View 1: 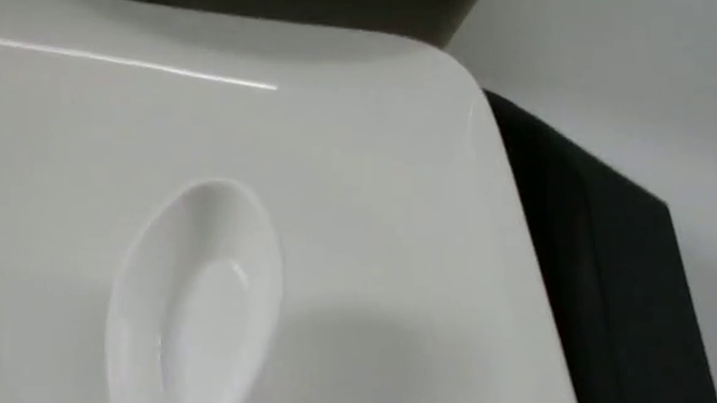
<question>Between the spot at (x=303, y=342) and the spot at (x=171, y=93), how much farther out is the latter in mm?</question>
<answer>About 62 mm</answer>
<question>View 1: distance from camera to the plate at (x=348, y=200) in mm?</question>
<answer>About 351 mm</answer>
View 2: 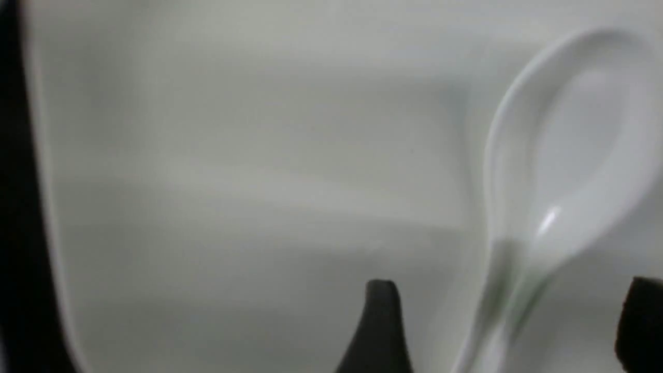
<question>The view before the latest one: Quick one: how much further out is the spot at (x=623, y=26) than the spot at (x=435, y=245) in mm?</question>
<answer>About 161 mm</answer>
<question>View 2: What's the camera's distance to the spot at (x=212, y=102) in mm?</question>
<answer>About 161 mm</answer>
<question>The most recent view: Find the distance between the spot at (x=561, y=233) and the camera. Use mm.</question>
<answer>About 160 mm</answer>
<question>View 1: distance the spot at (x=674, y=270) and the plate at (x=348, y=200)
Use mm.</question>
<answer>About 97 mm</answer>
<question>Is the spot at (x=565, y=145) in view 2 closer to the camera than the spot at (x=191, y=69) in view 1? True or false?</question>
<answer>True</answer>
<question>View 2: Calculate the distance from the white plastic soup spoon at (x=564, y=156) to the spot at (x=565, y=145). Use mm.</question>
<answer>About 4 mm</answer>
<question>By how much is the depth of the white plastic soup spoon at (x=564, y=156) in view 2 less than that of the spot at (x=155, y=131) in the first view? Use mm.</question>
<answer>190 mm</answer>
